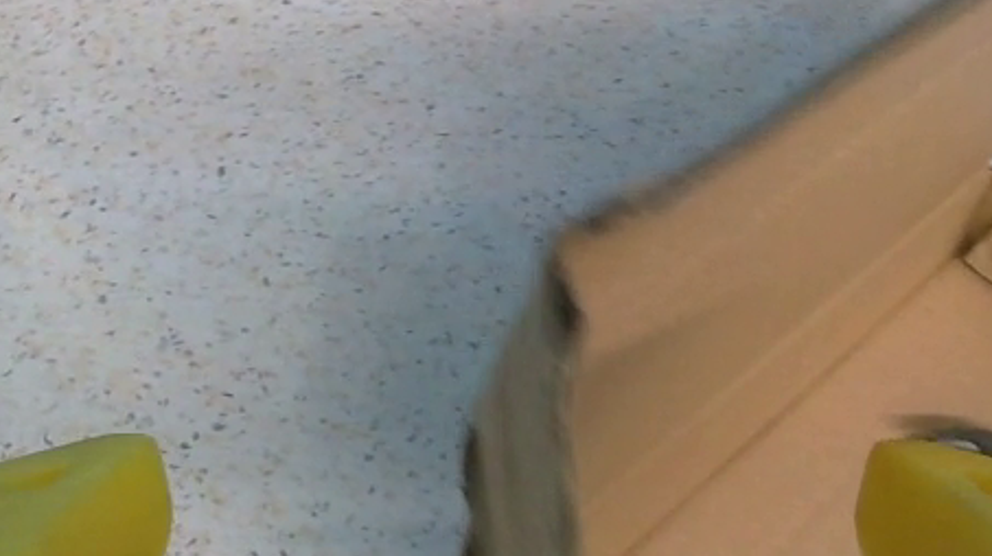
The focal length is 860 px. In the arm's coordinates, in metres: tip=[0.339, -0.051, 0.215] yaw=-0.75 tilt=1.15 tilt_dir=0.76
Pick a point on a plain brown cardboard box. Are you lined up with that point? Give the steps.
Plain brown cardboard box: at (745, 373)
Going straight down, the gripper lands at: (510, 482)
Gap right in the picture ≈ 0.097 m
Gap up in the picture ≈ 0.091 m
Picture right, in the arm's axes = (cos(yaw), sin(yaw)) = (cos(-0.75), sin(-0.75)) = (0.732, -0.682)
Picture up, in the arm's axes = (-sin(yaw), cos(yaw)) = (0.682, 0.732)
Move = gap right · picture right + gap up · picture up = 0.097 · (0.732, -0.682) + 0.091 · (0.682, 0.732) = (0.133, 0.000) m
Goal = tip + move = (0.339, -0.051) + (0.133, 0.000) = (0.472, -0.051) m
Distance to move = √(0.133² + 0.000²) = 0.133 m
Lined up (within 0.02 m)? 0.133 ≥ 0.02, so no
